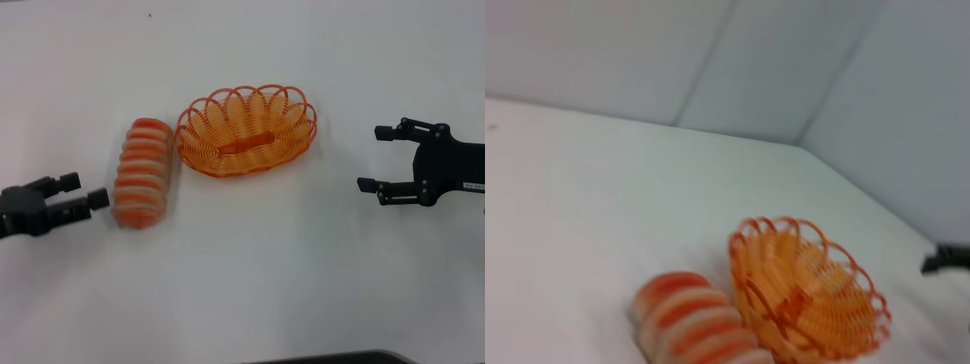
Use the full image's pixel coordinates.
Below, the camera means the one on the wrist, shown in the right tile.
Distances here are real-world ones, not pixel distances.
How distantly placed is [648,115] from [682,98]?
54 mm

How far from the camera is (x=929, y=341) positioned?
496mm

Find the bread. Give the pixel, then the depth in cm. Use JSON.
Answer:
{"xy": [696, 327], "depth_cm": 24.3}

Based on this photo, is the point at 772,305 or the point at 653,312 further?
the point at 772,305

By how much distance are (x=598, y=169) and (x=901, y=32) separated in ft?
2.152

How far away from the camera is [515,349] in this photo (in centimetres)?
22.0

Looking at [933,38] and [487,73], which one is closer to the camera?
[487,73]

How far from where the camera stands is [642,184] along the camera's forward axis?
1.428ft

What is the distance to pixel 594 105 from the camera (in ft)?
1.714

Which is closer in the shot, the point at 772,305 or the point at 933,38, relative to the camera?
the point at 772,305

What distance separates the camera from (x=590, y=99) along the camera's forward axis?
0.513 meters

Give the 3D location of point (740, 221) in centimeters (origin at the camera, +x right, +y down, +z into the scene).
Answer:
(1.3, 3.9, 48.3)

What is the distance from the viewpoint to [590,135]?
1.523ft

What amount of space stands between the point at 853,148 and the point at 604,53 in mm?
552

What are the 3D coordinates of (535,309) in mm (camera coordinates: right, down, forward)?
(-95, 63, 247)

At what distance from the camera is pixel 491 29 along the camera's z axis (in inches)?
15.71

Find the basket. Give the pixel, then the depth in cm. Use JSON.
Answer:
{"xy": [806, 294], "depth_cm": 37.9}

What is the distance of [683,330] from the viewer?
241 millimetres

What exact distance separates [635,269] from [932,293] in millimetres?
444
